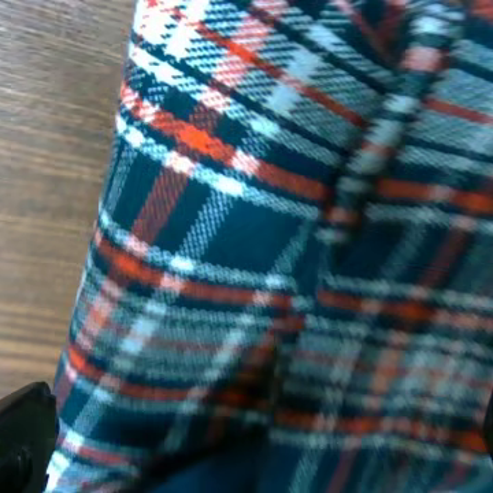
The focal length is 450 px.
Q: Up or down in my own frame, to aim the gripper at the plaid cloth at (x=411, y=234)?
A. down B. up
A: B
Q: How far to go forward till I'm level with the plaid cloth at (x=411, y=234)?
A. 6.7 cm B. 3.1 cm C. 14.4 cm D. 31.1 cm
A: B
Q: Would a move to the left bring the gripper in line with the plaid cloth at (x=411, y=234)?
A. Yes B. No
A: B
